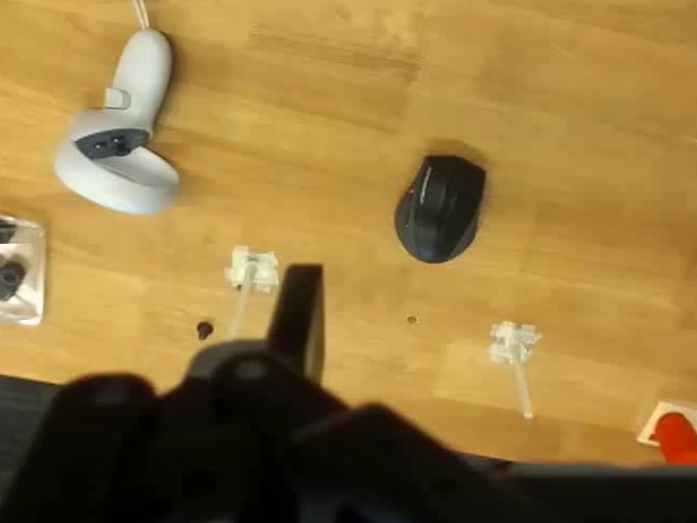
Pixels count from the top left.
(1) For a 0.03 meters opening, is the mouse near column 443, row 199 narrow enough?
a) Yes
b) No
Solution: b
